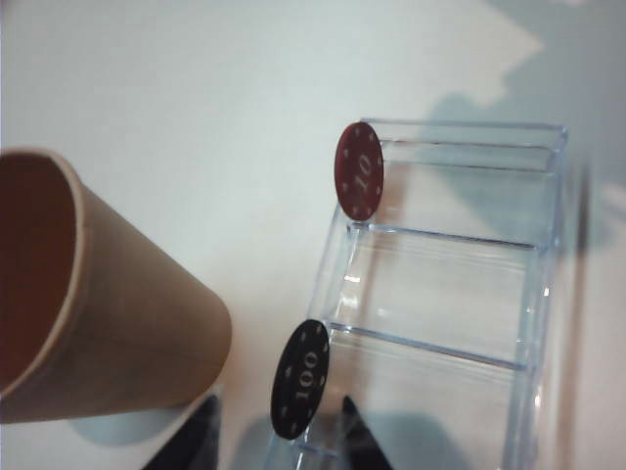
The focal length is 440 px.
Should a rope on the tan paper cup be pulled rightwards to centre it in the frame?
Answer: yes
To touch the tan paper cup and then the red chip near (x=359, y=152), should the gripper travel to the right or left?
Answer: right
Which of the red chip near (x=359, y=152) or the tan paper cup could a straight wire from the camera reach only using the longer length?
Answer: the red chip
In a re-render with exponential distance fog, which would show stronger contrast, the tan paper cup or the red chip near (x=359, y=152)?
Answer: the tan paper cup
